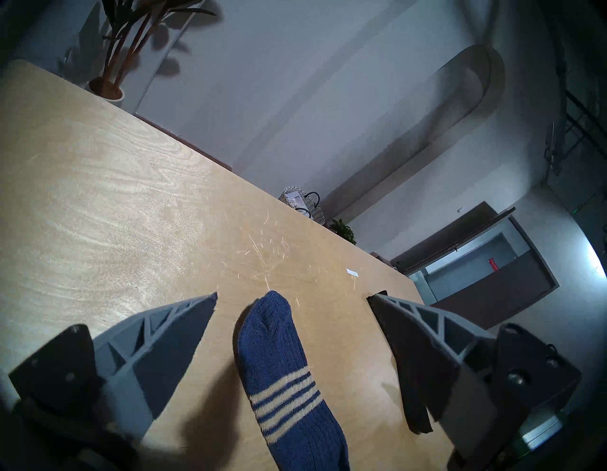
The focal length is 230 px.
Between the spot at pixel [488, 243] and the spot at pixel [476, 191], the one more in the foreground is the spot at pixel [476, 191].
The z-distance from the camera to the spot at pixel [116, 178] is 0.20 m.
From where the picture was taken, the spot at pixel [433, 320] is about 0.08 m away.
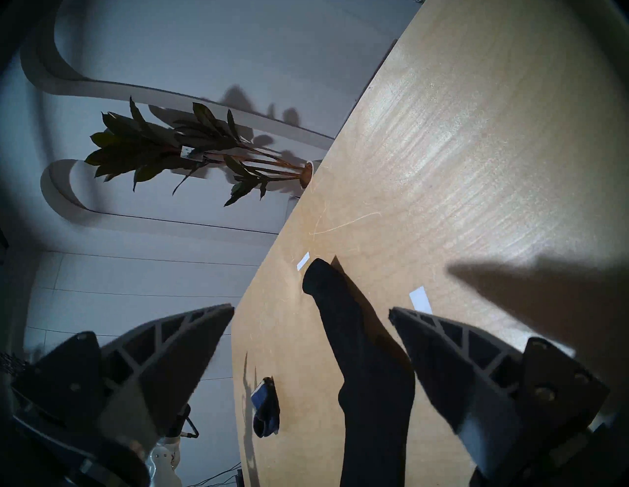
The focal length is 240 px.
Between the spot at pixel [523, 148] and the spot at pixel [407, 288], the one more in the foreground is the spot at pixel [523, 148].
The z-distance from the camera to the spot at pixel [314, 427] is 0.29 m.
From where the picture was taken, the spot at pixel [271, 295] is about 0.48 m away.
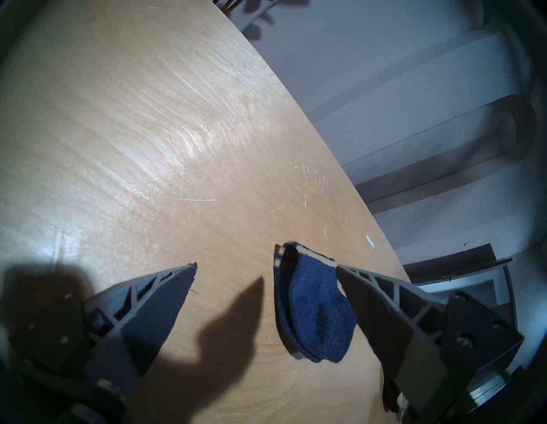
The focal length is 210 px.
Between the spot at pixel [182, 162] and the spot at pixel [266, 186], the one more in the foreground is the spot at pixel [182, 162].
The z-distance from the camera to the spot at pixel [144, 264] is 0.10 m.
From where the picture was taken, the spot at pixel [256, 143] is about 0.22 m away.
